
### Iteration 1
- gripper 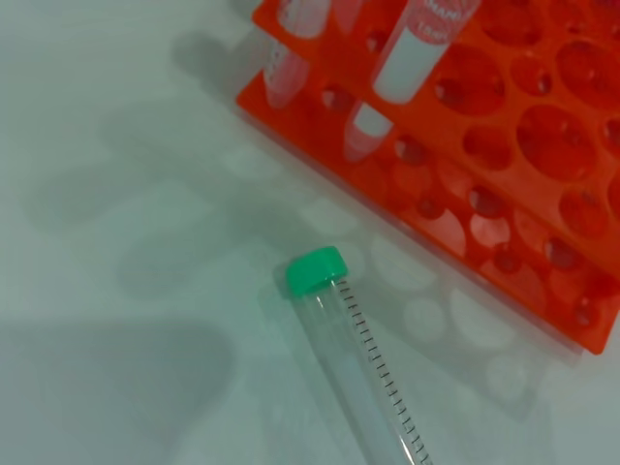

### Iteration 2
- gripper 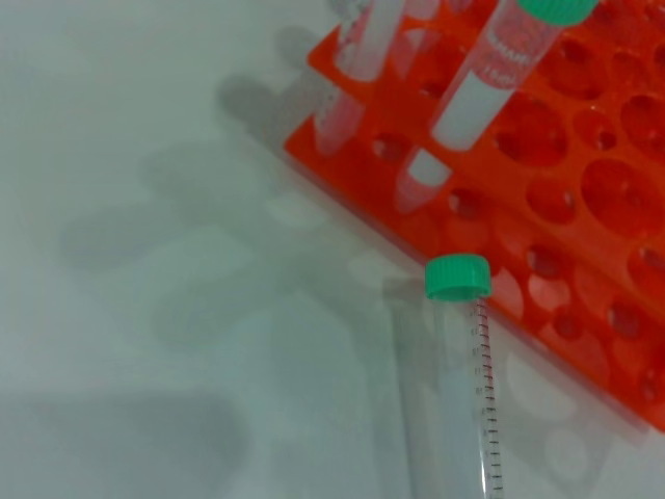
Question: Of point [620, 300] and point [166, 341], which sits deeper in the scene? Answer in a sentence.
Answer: As for point [620, 300] and point [166, 341], the farther away is point [620, 300].

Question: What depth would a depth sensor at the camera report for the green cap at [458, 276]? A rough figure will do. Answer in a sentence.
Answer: Relative to the camera, the green cap at [458, 276] sits at a depth of 20 cm.

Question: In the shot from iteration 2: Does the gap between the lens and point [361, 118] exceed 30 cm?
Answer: nope

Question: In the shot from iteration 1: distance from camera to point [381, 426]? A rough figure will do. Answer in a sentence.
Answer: The camera is separated from point [381, 426] by 20 cm.

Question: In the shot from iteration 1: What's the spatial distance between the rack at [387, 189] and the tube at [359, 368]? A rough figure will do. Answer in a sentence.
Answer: The vector from the rack at [387, 189] to the tube at [359, 368] has a length of 7 cm.

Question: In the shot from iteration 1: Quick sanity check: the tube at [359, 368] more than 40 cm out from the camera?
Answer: nope

